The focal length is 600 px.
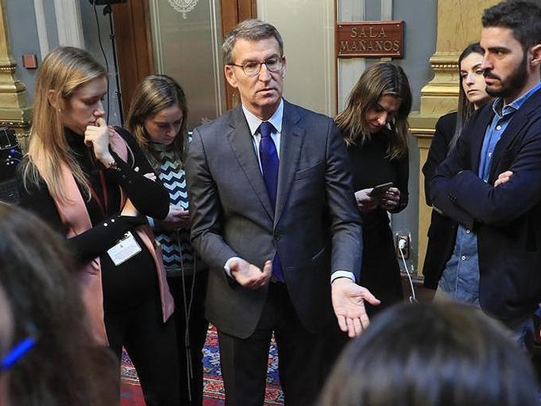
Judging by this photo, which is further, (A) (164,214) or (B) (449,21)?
(B) (449,21)

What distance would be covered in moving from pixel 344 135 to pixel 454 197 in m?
0.74

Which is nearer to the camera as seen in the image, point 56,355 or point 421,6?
point 56,355

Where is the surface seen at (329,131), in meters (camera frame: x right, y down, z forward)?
(0.19, -0.23, 1.94)

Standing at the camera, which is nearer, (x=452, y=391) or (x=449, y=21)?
(x=452, y=391)

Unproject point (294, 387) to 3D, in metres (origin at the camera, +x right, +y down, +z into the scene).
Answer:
(0.09, 0.64, 2.10)

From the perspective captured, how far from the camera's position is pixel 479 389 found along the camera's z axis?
67 cm

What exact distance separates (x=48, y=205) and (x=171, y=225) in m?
0.53

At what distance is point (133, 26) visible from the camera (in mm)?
4620

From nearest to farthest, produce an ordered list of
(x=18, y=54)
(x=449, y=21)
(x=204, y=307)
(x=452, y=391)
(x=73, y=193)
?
(x=452, y=391), (x=73, y=193), (x=204, y=307), (x=449, y=21), (x=18, y=54)

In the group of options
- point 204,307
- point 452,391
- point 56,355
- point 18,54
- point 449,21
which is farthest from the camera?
point 18,54

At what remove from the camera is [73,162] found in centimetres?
191

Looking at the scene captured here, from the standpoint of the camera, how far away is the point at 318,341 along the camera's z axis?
204 cm

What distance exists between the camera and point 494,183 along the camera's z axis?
202cm

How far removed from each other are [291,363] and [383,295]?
34.5 inches

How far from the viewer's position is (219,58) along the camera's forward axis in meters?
4.48

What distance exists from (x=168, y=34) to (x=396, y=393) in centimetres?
427

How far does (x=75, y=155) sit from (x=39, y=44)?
3.01m

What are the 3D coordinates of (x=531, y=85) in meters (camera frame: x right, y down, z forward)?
(0.89, -0.40, 2.04)

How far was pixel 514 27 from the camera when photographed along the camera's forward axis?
6.62 ft

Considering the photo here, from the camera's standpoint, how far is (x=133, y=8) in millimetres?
4580

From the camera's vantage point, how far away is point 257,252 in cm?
189

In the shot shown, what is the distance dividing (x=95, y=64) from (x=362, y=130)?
3.94 ft
